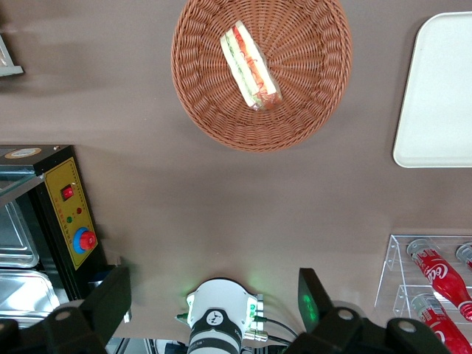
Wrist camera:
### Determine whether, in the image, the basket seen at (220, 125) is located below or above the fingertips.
above

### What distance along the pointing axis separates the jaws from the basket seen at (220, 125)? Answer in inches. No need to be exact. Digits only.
16

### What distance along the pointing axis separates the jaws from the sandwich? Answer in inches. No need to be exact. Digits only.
12

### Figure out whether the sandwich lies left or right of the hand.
right

